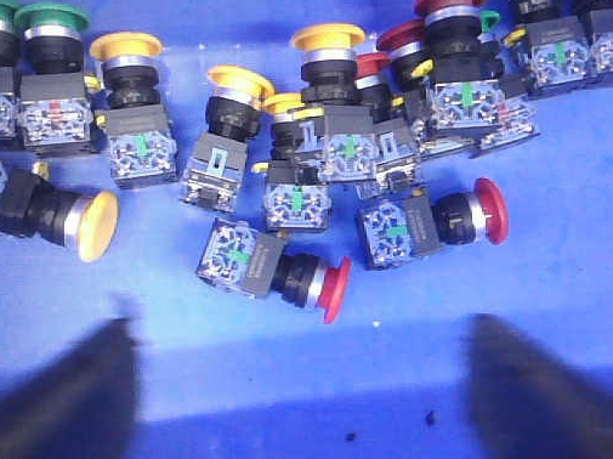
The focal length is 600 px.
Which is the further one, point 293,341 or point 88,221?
point 293,341

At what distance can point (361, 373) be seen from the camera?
333 mm

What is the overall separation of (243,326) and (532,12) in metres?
0.244

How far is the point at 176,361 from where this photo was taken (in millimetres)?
323

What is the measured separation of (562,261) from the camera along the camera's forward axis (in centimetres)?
35.5

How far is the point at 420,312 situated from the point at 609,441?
0.888 ft

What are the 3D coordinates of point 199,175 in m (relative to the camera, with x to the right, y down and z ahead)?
(-0.055, -0.028, 0.309)

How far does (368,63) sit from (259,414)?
0.653 ft

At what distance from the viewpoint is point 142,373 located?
32.0 centimetres

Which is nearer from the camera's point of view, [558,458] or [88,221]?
[558,458]

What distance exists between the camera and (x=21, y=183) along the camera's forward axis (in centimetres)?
29.7

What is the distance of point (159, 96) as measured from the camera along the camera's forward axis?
0.321m

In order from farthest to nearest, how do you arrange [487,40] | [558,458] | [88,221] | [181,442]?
1. [487,40]
2. [181,442]
3. [88,221]
4. [558,458]

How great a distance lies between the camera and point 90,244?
301mm

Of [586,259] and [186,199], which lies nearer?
[186,199]

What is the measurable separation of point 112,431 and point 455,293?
0.265 metres

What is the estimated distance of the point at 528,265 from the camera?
0.353 metres

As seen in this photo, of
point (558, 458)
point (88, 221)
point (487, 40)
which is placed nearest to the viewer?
point (558, 458)

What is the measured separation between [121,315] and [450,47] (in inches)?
8.79

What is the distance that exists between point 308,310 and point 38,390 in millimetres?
256

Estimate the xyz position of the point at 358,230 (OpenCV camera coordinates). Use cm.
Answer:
(3.0, 0.0, 34.1)

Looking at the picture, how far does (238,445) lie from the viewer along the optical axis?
0.321 m

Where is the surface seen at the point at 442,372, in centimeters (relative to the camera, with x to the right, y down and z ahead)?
(7.6, 8.0, 33.8)
